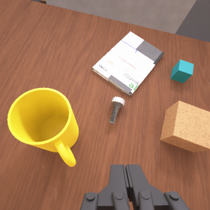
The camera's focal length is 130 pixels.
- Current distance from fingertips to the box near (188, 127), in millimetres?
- ~209 mm.
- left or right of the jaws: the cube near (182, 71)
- Right.
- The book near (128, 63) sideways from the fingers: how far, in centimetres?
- Right by 4.2 cm.
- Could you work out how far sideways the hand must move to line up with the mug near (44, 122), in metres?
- Left by 0.140 m.
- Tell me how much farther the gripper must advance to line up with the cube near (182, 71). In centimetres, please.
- ~25.5 cm.
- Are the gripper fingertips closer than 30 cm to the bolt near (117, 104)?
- Yes.
